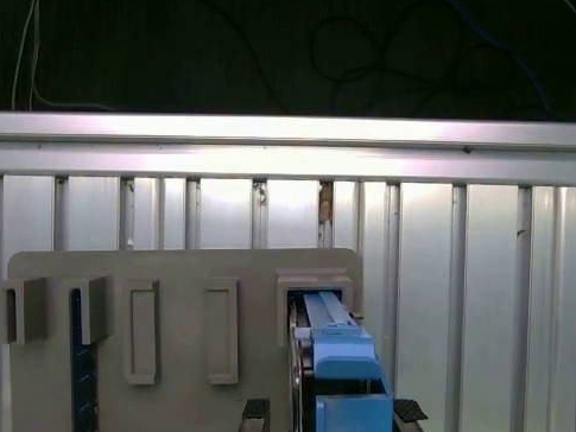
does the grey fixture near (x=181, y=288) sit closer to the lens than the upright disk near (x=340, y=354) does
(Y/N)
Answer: N
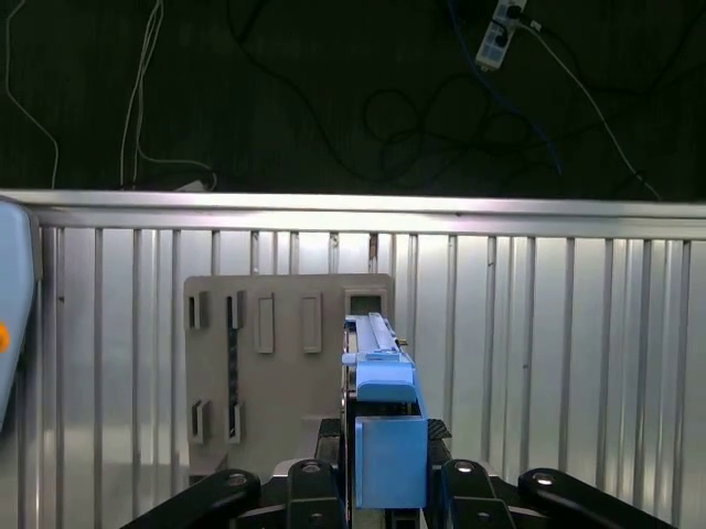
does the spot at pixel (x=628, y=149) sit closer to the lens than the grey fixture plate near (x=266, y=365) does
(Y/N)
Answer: N
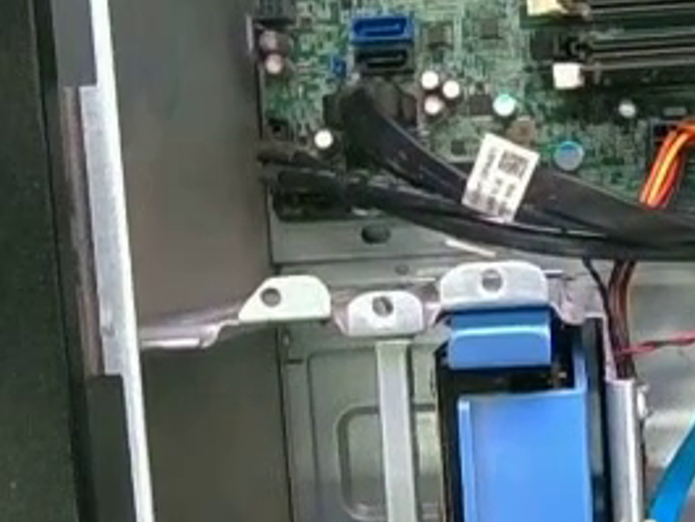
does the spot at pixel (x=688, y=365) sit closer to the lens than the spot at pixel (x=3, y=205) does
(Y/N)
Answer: N
